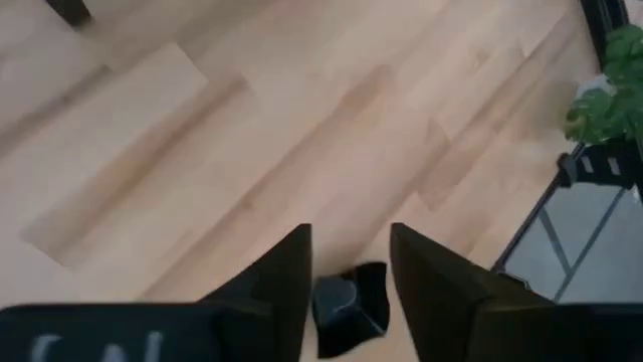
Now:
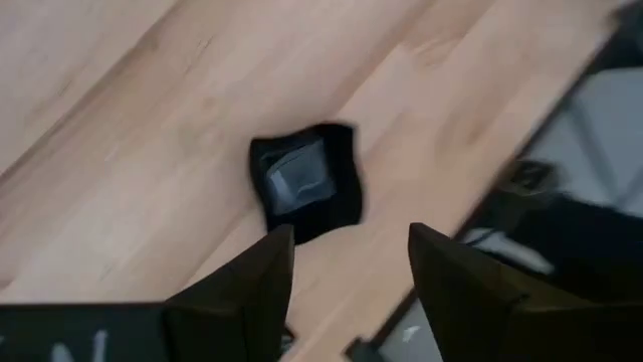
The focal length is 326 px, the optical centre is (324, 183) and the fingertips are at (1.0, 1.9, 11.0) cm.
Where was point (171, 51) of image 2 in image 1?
[261, 208]
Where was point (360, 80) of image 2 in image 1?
[387, 218]
